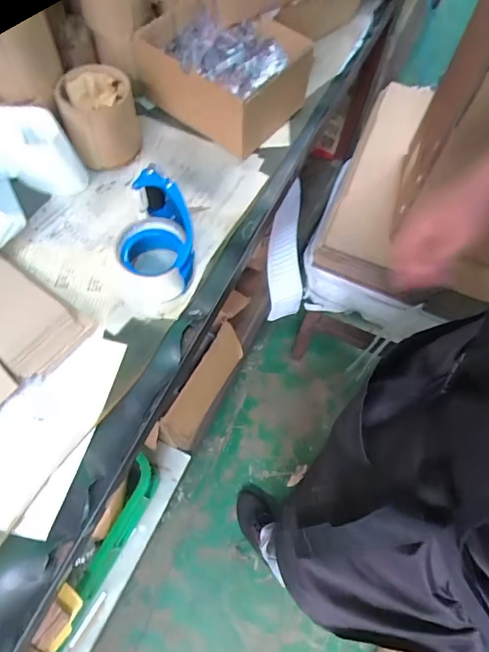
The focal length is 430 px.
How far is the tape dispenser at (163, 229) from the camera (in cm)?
51.5
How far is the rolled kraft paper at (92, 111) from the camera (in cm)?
57.2
